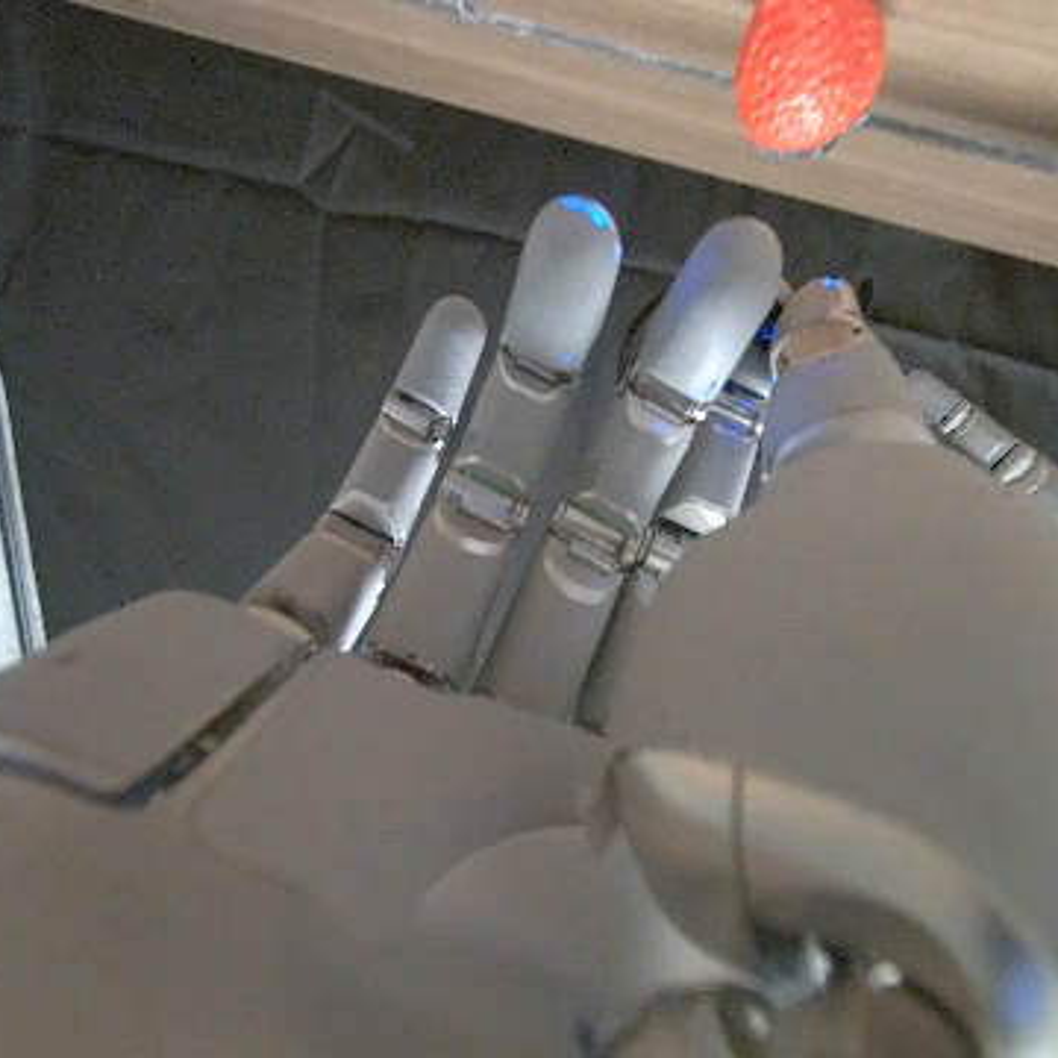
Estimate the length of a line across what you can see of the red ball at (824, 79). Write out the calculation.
Physical size ≈ 4.3 cm
Endpoints: (736, 79), (883, 79)
Size in the image = 883 − 736 = 147 px
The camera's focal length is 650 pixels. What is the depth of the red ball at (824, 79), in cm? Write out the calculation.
Depth = focal length × physical size / size in the image = 650 × 4.3 / 147 = 19.0 cm
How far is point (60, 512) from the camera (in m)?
0.799
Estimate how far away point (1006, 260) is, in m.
0.575
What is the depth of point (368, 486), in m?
0.131
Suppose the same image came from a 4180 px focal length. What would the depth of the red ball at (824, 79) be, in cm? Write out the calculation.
Depth = focal length × physical size / size in the image = 4180 × 4.3 / 147 = 122.3 cm
